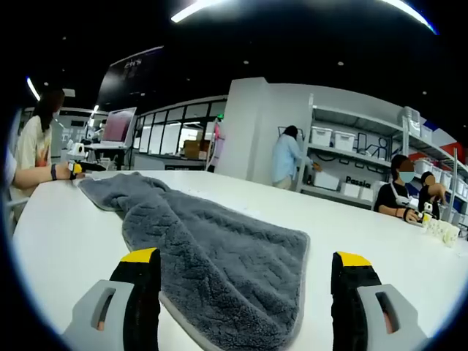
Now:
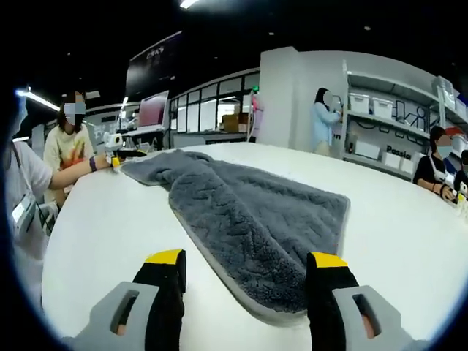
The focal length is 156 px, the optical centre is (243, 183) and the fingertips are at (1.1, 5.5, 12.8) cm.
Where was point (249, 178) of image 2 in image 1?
[205, 212]
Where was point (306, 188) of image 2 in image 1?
[263, 225]
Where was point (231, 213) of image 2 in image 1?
[186, 254]
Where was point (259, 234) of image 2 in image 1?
[217, 280]
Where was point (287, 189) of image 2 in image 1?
[244, 226]
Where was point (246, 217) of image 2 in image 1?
[201, 261]
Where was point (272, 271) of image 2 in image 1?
[233, 318]
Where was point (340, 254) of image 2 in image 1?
[303, 296]
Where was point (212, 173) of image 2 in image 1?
[167, 207]
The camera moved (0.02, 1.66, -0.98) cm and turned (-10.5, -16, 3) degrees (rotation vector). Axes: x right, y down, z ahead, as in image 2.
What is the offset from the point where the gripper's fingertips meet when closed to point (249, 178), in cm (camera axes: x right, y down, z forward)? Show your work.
In image 1: (205, 212)
Lens distortion: small
Without the rotation = (205, 212) rotated by (10.5, 16, -3) degrees = (250, 183)
Parallax in y = 183 - 178 = 5 px, too small to triangulate
Depth: about 34.0 cm
Right of the camera = (x - centre x) * depth / focal length = (249 - 243) * 34.0 / 156 = 1.3 cm
Down from the camera = (y - centre y) * depth / focal length = (178 - 183) * 34.0 / 156 = -1.1 cm
From the fingertips = (right, down, depth) - fingertips = (1.3, -1.1, 34.0) - (1.1, 5.5, 12.8) = (0.2, -6.6, 21.2) cm
If I closed now, would that point be between the fingertips? no
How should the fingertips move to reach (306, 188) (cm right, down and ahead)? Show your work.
In image 1: (263, 225)
Lens distortion: small
Without the rotation = (263, 225) rotated by (10.5, 16, -3) degrees = (310, 195)
Parallax in y = 195 - 188 = 7 px, too small to triangulate
Depth: about 30.1 cm
Right of the camera: about 12.9 cm
Down from the camera: about 1.0 cm
From the fingertips = (right, down, depth) - fingertips = (12.9, 1.0, 30.1) - (1.1, 5.5, 12.8) = (11.8, -4.5, 17.3) cm
If I closed now, would that point be between the fingertips? no
